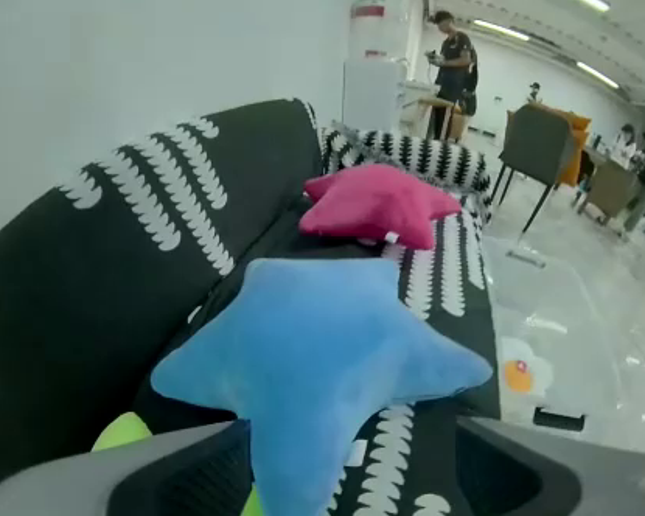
Input: How far away from the viewer does the surface at (257, 212) sit, in m? Number only.
Output: 0.57
Input: Distance of the surface at (465, 174) from camera < 0.4 m? Answer yes or no.
Output: no
Input: How much distance separates the camera from the surface at (233, 311), in m? Number only.
Output: 0.19
Input: Give me the range from the camera to the surface at (569, 233). Use m. Number only.
Output: 1.63
Input: How far is the surface at (493, 224) from me, looking through this camera, in m? Number only.
Output: 1.45
Input: Tell me the distance from the camera to the surface at (533, 244). Use m. Number only.
Output: 1.43
Input: What's the distance from my viewpoint to the surface at (341, 498), in m? Number only.
Output: 0.17
